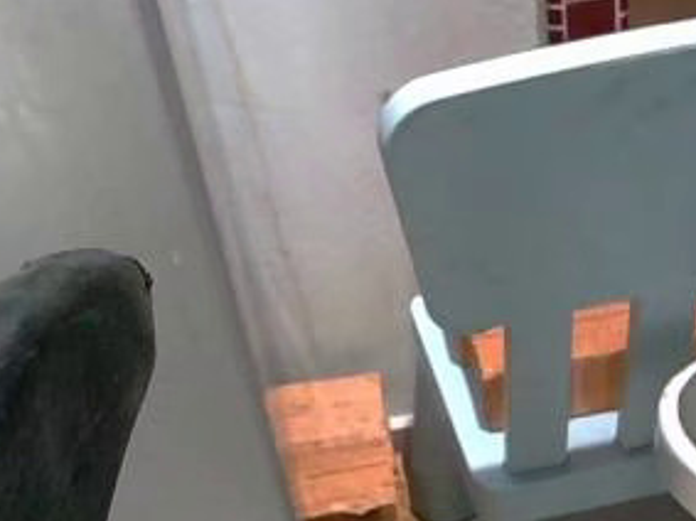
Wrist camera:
What's the distance to the spot at (x=357, y=264) from the camera position, in inches? 41.2 inches
Need depth of the spot at (x=303, y=274) from the camera. I need it in inches. 41.2 inches
Check whether the distance from the camera to the spot at (x=109, y=8) is below 10 inches. no
How far is the spot at (x=188, y=340) to the spot at (x=345, y=401), in inches? 20.1 inches
